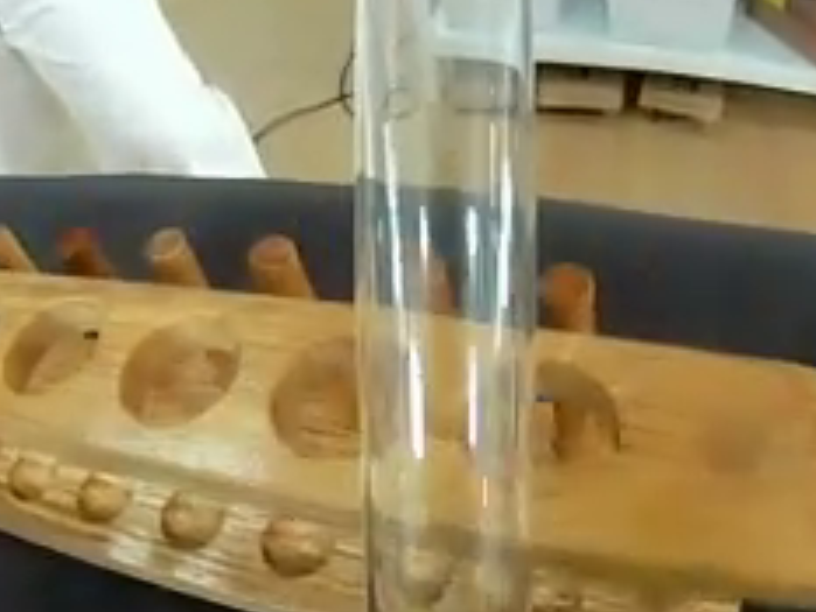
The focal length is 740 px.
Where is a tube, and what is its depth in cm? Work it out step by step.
Position in the image: (443, 54)
Edges: (365, 447), (527, 447)
Span in pixels = 527 − 365 = 162 px
True span ≈ 2.0 cm
Depth = focal length × true span / span in pixels = 740 × 2.0 / 162 = 9.1 cm
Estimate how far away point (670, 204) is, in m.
1.304
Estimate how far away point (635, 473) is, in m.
0.097
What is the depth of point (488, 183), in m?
0.088
